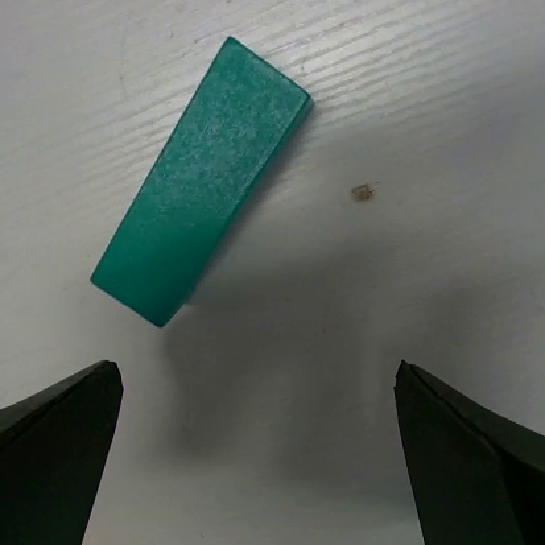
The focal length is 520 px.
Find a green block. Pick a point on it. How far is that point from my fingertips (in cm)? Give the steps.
Where the fingertips would meet: at (258, 377), depth ≈ 14.9 cm
Green block: at (202, 180), depth ≈ 13.6 cm
Ahead = object depth - fingertip depth = 13.6 - 14.9 = -1.3 cm
Right of the fingertips ≈ -1.4 cm
Down from the fingertips ≈ -5.3 cm
Total distance = √(ahead² + right² + down²) = √((-1.3)² + (-1.4)² + (-5.3)²) = 5.6 cm
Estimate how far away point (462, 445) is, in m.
0.099
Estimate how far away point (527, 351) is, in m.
0.164
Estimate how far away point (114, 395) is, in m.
0.146
